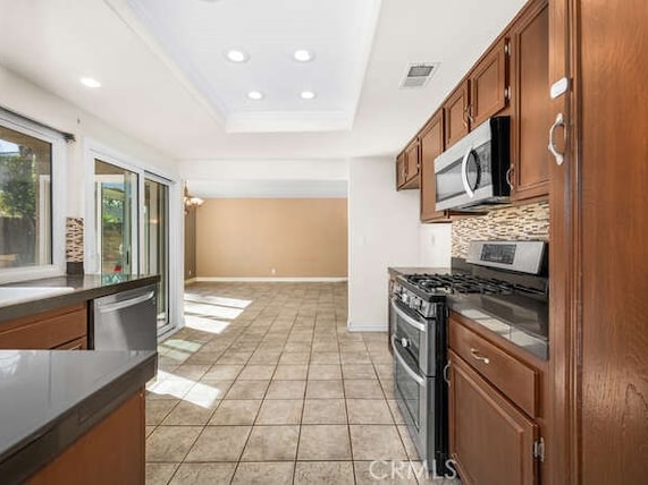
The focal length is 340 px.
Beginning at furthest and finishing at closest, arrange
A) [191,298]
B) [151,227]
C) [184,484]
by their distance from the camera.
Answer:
[191,298], [151,227], [184,484]

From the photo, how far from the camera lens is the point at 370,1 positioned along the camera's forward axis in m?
1.61

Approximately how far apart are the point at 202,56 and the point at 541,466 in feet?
8.62

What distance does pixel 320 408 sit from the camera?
2342mm

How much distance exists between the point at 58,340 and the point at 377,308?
3.30 m

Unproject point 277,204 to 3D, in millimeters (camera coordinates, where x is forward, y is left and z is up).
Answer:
(8858, 1213, 989)

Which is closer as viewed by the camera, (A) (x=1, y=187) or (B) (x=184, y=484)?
(B) (x=184, y=484)

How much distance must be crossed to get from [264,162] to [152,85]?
224cm

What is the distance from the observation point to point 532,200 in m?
1.45

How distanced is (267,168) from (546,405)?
161 inches

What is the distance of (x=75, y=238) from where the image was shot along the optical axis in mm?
2594

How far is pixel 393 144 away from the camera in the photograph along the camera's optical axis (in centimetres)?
359

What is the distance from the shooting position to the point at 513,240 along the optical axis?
2.04 meters

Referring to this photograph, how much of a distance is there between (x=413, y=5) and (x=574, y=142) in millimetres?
1041

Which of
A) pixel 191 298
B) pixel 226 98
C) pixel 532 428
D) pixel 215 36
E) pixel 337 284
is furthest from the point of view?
pixel 337 284

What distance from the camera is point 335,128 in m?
3.17

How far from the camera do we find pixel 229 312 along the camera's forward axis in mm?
5414

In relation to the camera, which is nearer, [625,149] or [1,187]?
[625,149]

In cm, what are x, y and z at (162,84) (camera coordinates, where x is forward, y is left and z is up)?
(228, 108, 106)

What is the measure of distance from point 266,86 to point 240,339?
9.07 feet

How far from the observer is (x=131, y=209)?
3.53 m

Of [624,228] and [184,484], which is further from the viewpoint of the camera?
[184,484]

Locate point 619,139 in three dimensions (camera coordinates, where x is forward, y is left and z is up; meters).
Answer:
(0.66, -0.58, 0.20)
